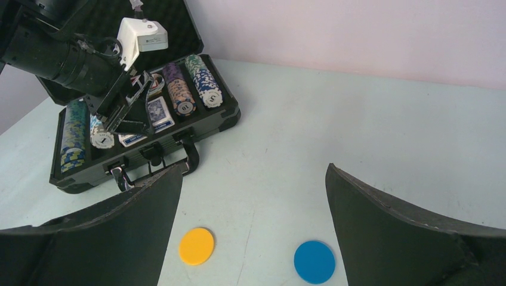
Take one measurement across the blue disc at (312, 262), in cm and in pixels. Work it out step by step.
True size ≈ 4.9 cm
Endpoints: (294, 262), (335, 262)
Size in pixels = 335 - 294 = 41 px
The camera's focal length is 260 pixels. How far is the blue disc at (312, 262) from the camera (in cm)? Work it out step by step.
Depth = focal length * true size / size in pixels = 260 * 4.9 / 41 = 31.1 cm
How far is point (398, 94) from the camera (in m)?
0.473
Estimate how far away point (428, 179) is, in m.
0.362
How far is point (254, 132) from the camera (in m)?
0.473
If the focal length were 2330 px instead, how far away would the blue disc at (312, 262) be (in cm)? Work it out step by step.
Depth = focal length * true size / size in pixels = 2330 * 4.9 / 41 = 278.5 cm
